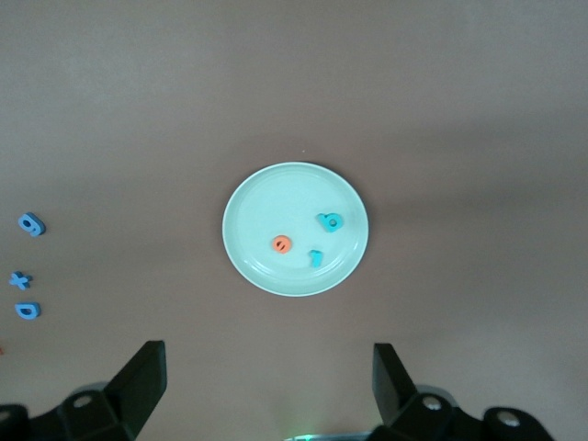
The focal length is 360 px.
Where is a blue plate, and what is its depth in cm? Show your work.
Pixel: (282, 199)
Edges: (222, 229), (367, 229)
Apparent size = 367 - 222 = 145 px
Real size ≈ 19.9 cm
Distance = focal length · real size / apparent size = 360 · 19.9 / 145 = 49.4 cm
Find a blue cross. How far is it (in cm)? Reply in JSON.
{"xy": [19, 280], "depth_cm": 54.3}
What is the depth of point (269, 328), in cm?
57.5
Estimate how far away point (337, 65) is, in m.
0.432
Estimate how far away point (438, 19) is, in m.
0.412
